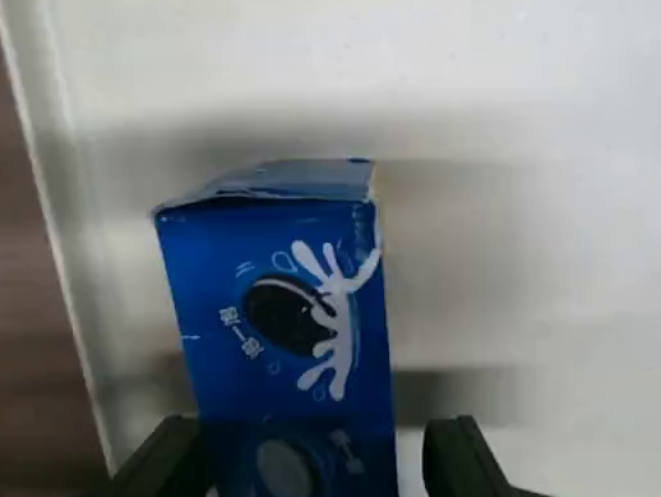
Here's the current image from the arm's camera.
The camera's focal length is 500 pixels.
checking depth order, pixel <17, 7> or pixel <198, 318> nearer the camera? Use a full sentence.
From the camera's viewpoint, the closer of pixel <17, 7> and pixel <198, 318> is pixel <198, 318>.
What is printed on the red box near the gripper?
The box is blue, not red; it shows a dark cookie and a white splash.
Is it pixel <195, 360> or pixel <504, 182> that's farther from the camera? Use a full sentence.
Of the pair pixel <195, 360> and pixel <504, 182>, the one farther out is pixel <504, 182>.
am i right that the Oreo cookies located at <299, 385> is further from camera than pixel <578, 479>
No
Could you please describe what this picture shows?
A blue box printed with a dark cookie and a white splash is positioned between two dark gripper fingers above a pale surface, with a brown area along the left edge.
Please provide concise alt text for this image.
Blue cookie box between dark gripper fingers
